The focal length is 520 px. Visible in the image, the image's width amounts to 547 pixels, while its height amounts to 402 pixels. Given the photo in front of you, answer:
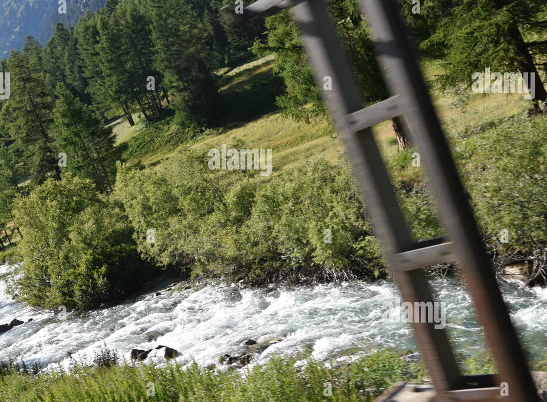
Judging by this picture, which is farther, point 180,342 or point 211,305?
point 211,305

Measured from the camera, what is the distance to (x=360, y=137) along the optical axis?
3.22 meters

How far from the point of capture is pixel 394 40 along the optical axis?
3.03 m

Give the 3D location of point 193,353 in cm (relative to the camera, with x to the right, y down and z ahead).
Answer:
(-233, 444, 1501)

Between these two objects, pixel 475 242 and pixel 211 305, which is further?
pixel 211 305

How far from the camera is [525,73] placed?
20.5 meters

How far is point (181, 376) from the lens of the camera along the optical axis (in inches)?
327

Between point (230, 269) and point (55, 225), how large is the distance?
14.7m

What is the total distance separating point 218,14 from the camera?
75.3 metres

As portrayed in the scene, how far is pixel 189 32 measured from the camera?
60.6m

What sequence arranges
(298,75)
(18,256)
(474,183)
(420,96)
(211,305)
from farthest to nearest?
(18,256)
(298,75)
(211,305)
(474,183)
(420,96)

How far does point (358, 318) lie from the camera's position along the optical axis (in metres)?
14.2

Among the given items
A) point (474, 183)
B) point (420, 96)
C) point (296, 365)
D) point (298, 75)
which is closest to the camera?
point (420, 96)

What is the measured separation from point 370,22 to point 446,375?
2240 millimetres

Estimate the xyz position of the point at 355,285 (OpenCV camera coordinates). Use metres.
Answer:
(2.65, 2.77, 17.19)

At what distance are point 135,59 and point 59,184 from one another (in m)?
39.2

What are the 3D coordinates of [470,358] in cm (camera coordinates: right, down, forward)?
(272, 219, 743)

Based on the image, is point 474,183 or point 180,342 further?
point 180,342

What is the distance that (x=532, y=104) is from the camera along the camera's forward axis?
18808mm

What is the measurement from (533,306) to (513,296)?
86cm

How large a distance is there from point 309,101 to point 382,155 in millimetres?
20989

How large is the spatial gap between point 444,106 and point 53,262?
69.9ft

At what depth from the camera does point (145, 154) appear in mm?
58756
